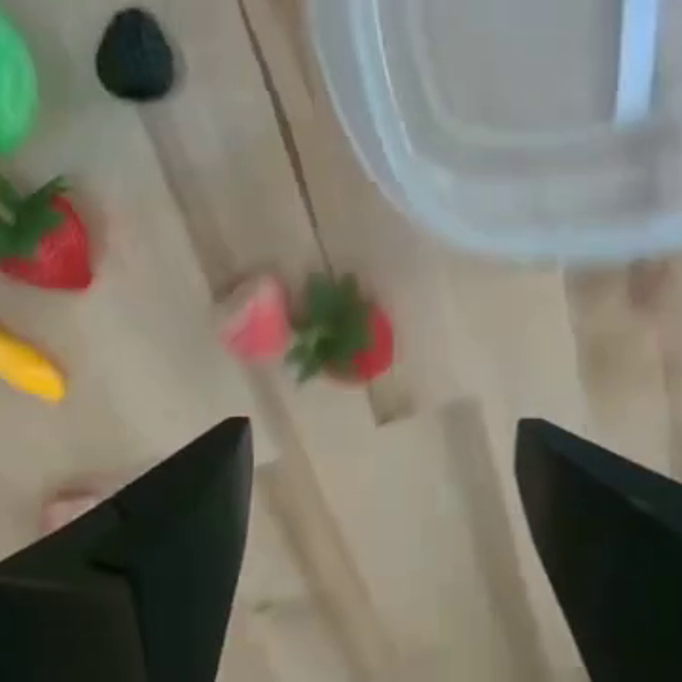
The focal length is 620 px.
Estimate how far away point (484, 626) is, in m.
0.305
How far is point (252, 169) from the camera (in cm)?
22.0
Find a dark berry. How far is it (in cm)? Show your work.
Pixel: (133, 55)
Edge pixels: (95, 54), (173, 54)
Apparent span = 173 − 95 = 78 px
True span ≈ 2.3 cm
Distance from the camera = focal length × true span ÷ apparent span = 620 × 2.3 ÷ 78 = 18.3 cm
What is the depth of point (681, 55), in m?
0.217
